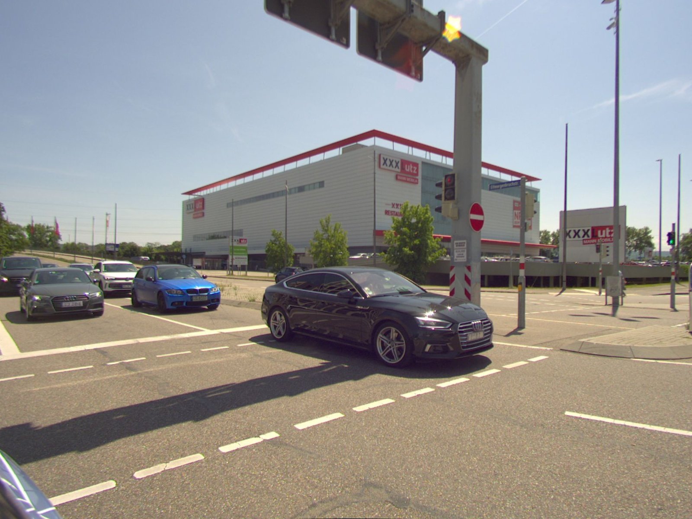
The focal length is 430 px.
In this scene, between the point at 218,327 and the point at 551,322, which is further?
the point at 551,322

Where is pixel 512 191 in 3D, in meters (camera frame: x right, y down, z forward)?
(4.05, -1.61, 10.38)

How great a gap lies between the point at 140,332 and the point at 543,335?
8.70 meters

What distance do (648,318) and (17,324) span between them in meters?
18.0

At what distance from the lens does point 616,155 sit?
19432 mm

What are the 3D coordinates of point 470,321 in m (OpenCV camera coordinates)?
(1.90, 0.92, 6.54)

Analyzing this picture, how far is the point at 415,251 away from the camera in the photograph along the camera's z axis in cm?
4055

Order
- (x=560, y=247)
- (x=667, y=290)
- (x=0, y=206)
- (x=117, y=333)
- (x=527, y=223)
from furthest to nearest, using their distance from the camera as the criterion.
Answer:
(x=0, y=206) → (x=560, y=247) → (x=667, y=290) → (x=527, y=223) → (x=117, y=333)

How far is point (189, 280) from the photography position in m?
14.3

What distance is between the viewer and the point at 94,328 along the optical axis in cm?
1023

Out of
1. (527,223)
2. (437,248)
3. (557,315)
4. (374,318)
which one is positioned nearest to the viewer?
(374,318)

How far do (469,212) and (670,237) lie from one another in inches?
566

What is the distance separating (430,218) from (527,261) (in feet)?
99.0

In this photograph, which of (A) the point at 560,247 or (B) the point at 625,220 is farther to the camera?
(A) the point at 560,247

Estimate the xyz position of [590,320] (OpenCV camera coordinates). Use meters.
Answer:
(7.00, 1.70, 12.23)

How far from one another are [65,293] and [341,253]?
4145 centimetres

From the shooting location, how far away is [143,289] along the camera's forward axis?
1403 cm

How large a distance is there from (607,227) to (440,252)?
14.2m

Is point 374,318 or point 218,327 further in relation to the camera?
point 218,327

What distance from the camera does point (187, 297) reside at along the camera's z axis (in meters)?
13.3

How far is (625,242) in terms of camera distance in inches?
1261

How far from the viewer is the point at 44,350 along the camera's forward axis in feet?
24.9

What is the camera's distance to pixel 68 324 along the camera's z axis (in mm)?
11068
